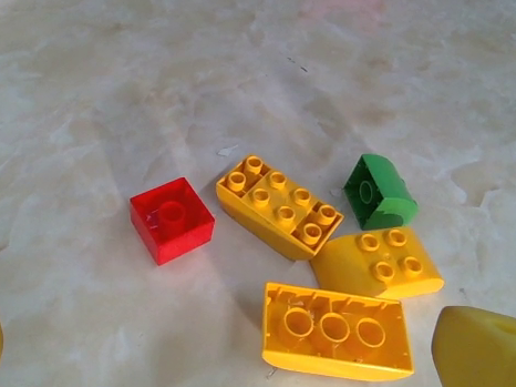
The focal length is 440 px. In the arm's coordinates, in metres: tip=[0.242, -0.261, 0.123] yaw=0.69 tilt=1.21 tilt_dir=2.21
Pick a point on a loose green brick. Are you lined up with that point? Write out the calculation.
Loose green brick: at (379, 191)
Where the gripper would land if it went straight down: below the picture
Offset right in the picture ≈ 0.099 m
Offset up in the picture ≈ 0.112 m
Picture right, in the arm's axes = (cos(yaw), sin(yaw)) = (cos(0.69), sin(0.69)) = (0.771, 0.637)
Picture up, in the arm's axes = (-sin(yaw), cos(yaw)) = (-0.637, 0.771)
Move = offset right * picture right + offset up * picture up = 0.099 * (0.771, 0.637) + 0.112 * (-0.637, 0.771) = (0.005, 0.149) m
New position = tip + move = (0.242, -0.261) + (0.005, 0.149) = (0.247, -0.112) m
Length of the move = sqrt(0.005^2 + 0.149^2) = 0.149 m
Lined up (within 0.02 m)? 0.149 >= 0.02, so no
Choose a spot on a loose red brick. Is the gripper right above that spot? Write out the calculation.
Loose red brick: at (171, 221)
Where the gripper would land if it went straight down: below the picture
Offset right in the picture ≈ -0.011 m
Offset up in the picture ≈ 0.090 m
Picture right, in the arm's axes = (cos(yaw), sin(yaw)) = (cos(0.69), sin(0.69)) = (0.771, 0.637)
Picture up, in the arm's axes = (-sin(yaw), cos(yaw)) = (-0.637, 0.771)
Move = offset right * picture right + offset up * picture up = -0.011 * (0.771, 0.637) + 0.090 * (-0.637, 0.771) = (-0.066, 0.062) m
New position = tip + move = (0.242, -0.261) + (-0.066, 0.062) = (0.176, -0.199) m
Length of the move = sqrt((-0.066)^2 + 0.062^2) = 0.091 m
Lined up (within 0.02 m)? 0.091 >= 0.02, so no
